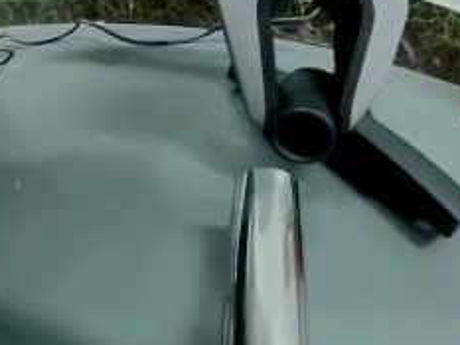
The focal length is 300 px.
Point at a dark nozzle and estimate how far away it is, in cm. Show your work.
Pixel: (305, 131)
Opposite edges: (275, 116), (332, 116)
Apparent size = 332 − 275 = 57 px
Physical size ≈ 3.4 cm
Depth = focal length × physical size / apparent size = 300 × 3.4 / 57 = 17.9 cm
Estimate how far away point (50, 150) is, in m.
0.245
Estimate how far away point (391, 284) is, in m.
0.179
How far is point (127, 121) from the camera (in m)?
0.275
